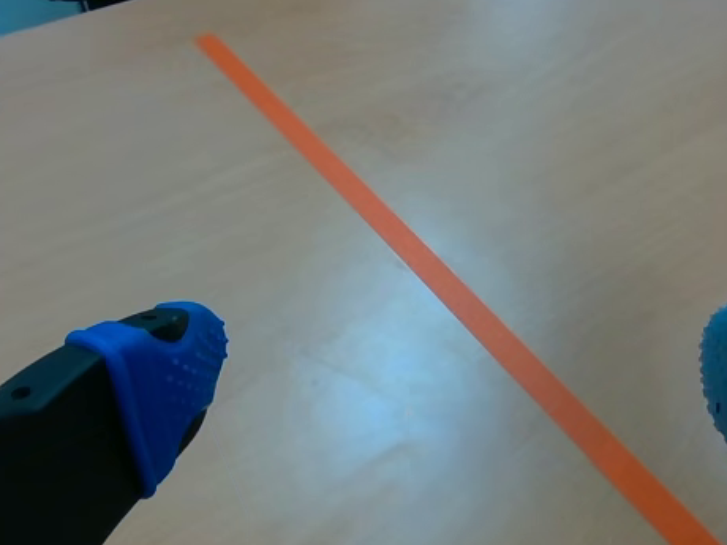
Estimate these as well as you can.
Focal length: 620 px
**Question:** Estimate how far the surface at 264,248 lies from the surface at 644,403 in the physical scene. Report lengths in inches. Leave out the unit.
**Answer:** 9.3

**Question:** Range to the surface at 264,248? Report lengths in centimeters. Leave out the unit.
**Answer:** 38.7

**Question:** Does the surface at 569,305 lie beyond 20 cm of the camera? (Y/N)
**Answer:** Y

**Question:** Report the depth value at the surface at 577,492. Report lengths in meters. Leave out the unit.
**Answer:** 0.289

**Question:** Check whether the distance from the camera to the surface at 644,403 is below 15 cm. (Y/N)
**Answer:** N

